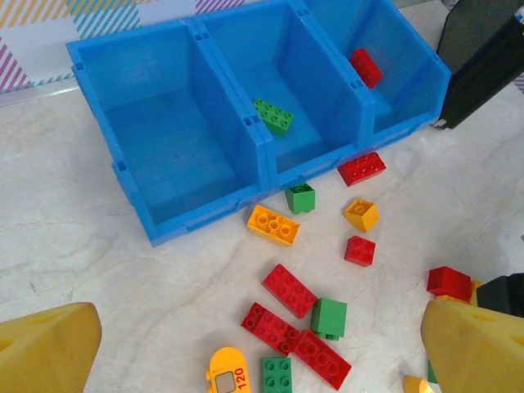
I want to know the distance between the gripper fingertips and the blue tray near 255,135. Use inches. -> The gap is 11.0 inches.
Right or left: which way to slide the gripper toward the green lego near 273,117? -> The answer is right.
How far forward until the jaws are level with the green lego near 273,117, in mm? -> Roughly 412 millimetres ahead of the tips.
